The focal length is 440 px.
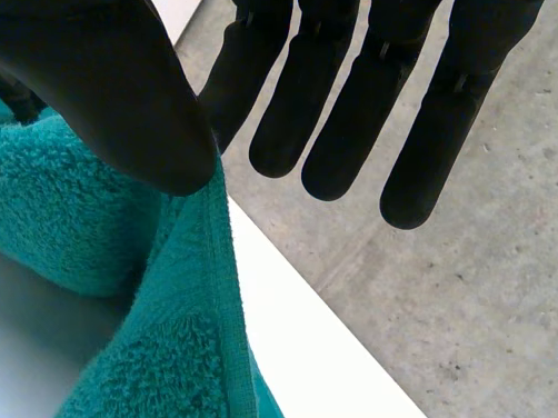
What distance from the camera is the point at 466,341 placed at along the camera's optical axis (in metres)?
0.57

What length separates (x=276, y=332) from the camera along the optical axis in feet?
1.77

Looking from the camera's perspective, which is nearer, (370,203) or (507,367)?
(507,367)

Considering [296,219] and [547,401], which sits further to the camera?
[296,219]

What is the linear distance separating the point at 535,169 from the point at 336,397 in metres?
0.37

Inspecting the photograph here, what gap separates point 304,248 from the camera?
2.325ft

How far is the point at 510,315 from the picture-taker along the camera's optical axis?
0.54 m

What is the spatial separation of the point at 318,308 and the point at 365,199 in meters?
0.18

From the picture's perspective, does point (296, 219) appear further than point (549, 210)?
Yes

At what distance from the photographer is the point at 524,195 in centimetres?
54.5

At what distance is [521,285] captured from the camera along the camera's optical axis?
1.763 ft

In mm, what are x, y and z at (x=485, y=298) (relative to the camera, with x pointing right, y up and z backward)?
(262, -114, -558)

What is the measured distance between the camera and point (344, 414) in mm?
483

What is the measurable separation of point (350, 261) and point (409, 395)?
7.86 inches

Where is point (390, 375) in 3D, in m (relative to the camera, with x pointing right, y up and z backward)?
(0.156, -0.233, -0.611)

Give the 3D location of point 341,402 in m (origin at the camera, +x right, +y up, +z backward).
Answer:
(0.071, -0.221, -0.497)

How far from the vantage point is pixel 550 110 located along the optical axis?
53.6 centimetres

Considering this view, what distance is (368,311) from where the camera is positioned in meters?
0.64

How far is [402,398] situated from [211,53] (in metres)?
0.69

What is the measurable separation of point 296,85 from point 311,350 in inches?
18.53

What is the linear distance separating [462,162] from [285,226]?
0.951 feet
